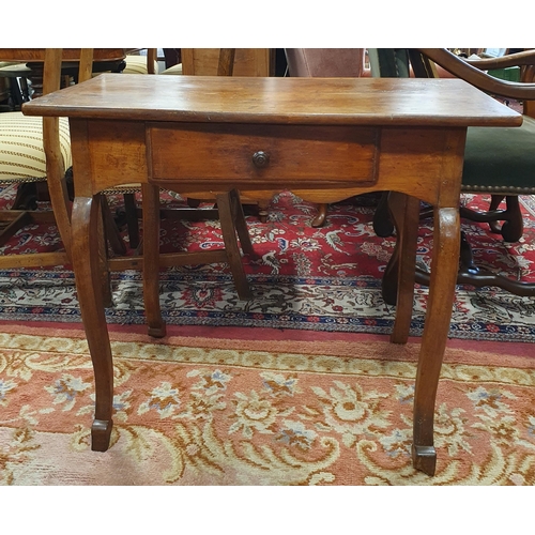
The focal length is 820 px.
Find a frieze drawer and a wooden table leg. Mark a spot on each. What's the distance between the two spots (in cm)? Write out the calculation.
Frieze drawer: at (262, 153), depth ≈ 135.0 cm
Wooden table leg: at (436, 336), depth ≈ 144.4 cm
Difference across the image ≈ 43.3 cm
Depth difference = 144.4 − 135.0 = 9.4 cm
Straight-line distance = √(difference across the image² + depth difference²) = √(43.3² + 9.4²) = 44.3 cm
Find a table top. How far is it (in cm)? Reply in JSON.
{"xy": [279, 103], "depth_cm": 139.8}
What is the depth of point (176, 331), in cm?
197.3
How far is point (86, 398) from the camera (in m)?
1.712
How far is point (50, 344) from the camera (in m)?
1.905
